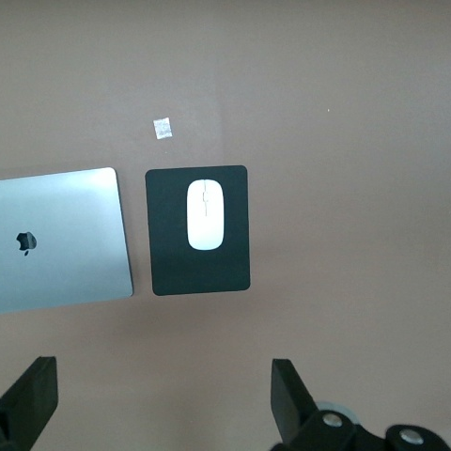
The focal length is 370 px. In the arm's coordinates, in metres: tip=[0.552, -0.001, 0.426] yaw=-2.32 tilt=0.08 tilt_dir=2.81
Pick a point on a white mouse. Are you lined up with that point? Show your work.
White mouse: pixel (205, 193)
Spot straight below the gripper: (172, 225)
Offset right in the image ≈ 0.053 m
Offset up in the image ≈ 0.050 m
Image right, in the arm's axes = (cos(yaw), sin(yaw)) = (cos(-2.32), sin(-2.32)) = (-0.681, -0.732)
Image up, in the arm's axes = (-sin(yaw), cos(yaw)) = (0.732, -0.681)
Move = offset right · image right + offset up · image up = 0.053 · (-0.681, -0.732) + 0.050 · (0.732, -0.681) = (0.001, -0.073) m
Target = tip + move = (0.552, -0.001) + (0.001, -0.073) = (0.553, -0.074) m
Distance to move = √(0.001² + (-0.073)²) = 0.073 m
Lined up (within 0.02 m)? 0.073 ≥ 0.02, so no
